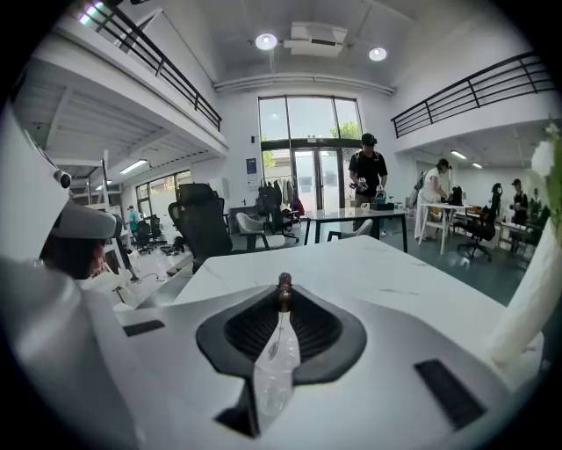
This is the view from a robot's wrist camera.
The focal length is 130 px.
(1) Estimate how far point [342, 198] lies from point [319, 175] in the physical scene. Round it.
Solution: That's roughly 1.1 m.
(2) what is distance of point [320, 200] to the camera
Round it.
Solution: The camera is 4.3 m from point [320, 200].
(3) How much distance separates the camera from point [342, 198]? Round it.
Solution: Approximately 4.2 m.
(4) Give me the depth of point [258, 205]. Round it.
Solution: That's 3.9 m.
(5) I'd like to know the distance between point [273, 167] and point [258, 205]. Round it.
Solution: Looks like 1.3 m.
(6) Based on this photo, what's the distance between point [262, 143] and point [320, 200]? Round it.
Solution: That's roughly 2.6 m.
